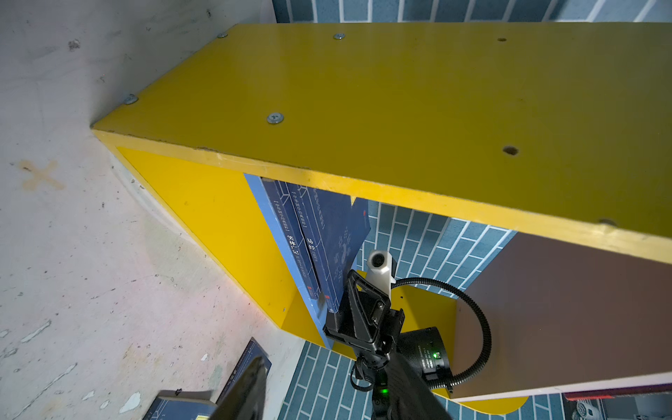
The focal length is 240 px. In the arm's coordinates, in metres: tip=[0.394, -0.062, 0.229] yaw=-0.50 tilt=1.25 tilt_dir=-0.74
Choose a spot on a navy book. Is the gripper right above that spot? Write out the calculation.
Navy book: at (276, 188)
Going straight down, the gripper lands at: (11, 238)
Gap right in the picture ~ 0.069 m
Gap up in the picture ~ 0.022 m
Picture right, in the arm's axes = (cos(yaw), sin(yaw)) = (cos(-0.50), sin(-0.50)) = (0.878, -0.479)
Picture up, in the arm's axes = (-sin(yaw), cos(yaw)) = (0.479, 0.878)
Move = gap right * picture right + gap up * picture up = 0.069 * (0.878, -0.479) + 0.022 * (0.479, 0.878) = (0.071, -0.014) m
Target = tip + move = (0.394, -0.062) + (0.071, -0.014) = (0.465, -0.076) m
Distance to move = sqrt(0.071**2 + (-0.014)**2) = 0.072 m
Lined up (within 0.02 m)? 0.072 >= 0.02, so no
